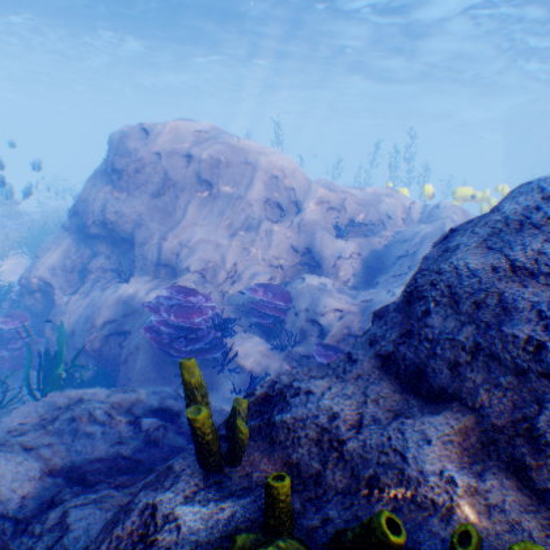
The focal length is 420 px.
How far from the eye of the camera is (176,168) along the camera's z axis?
10.3m

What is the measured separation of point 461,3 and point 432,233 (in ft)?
51.5

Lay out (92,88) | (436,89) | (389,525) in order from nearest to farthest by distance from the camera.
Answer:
(389,525) < (436,89) < (92,88)

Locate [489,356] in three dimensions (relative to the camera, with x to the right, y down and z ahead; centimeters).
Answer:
(118, 45, 242)

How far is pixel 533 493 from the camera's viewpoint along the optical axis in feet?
7.05

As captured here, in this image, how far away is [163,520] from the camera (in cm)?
211

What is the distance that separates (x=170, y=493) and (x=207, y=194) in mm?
8688

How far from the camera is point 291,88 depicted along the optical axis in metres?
39.1

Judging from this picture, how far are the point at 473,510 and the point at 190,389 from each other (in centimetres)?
158

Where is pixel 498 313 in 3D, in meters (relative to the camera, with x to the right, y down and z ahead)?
(1.26, 0.22, 2.48)

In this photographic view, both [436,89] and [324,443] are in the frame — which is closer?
[324,443]

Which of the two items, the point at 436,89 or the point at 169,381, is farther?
the point at 436,89

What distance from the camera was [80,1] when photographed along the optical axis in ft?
72.6

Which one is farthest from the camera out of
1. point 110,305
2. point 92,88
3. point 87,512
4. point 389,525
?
point 92,88

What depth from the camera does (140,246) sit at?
10059 millimetres

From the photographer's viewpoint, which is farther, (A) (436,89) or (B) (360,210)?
(A) (436,89)

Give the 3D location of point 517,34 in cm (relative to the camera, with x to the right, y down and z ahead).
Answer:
(1230, -1228, 2206)

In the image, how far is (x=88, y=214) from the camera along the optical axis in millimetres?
10727

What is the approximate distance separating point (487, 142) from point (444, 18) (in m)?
48.7

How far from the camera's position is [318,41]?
25.4 m

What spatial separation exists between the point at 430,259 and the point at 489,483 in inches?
57.4

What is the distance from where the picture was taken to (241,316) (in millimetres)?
8697

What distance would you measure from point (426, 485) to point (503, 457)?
428mm
